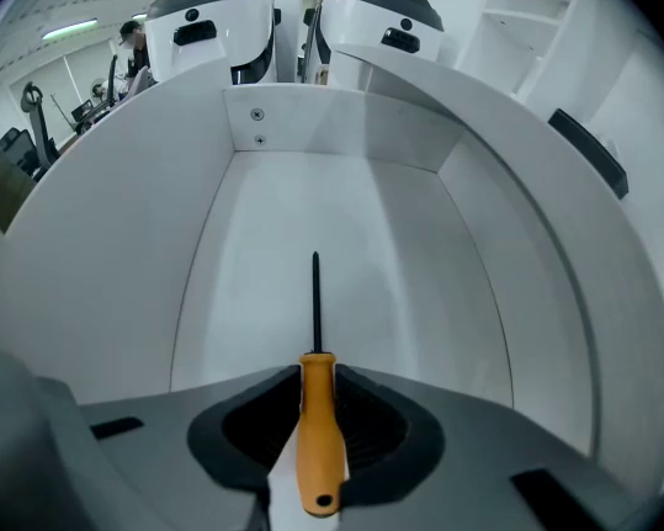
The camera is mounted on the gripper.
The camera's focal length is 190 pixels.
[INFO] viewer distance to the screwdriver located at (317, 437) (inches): 4
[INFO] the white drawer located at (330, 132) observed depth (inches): 8
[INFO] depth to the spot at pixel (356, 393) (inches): 3
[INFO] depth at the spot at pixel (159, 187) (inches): 3
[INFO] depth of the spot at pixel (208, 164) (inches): 6
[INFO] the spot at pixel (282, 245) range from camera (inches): 6
